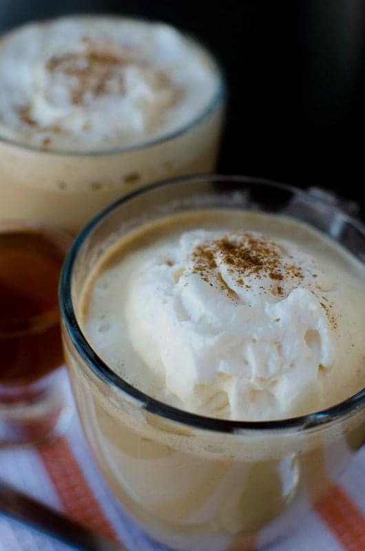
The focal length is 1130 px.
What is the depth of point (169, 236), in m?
0.33
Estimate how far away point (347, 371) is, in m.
0.27
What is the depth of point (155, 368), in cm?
27.4
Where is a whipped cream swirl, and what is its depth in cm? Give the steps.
Position in the image: (235, 325)
Opposite edges: (133, 277), (330, 368)
Size in the image = sqrt((330 - 133)^2 + (368 - 277)^2) = 217 px
Physical size ≈ 5.2 cm
Distance from the camera = focal length * physical size / size in the image = 1130 * 5.2 / 217 = 27.1 cm
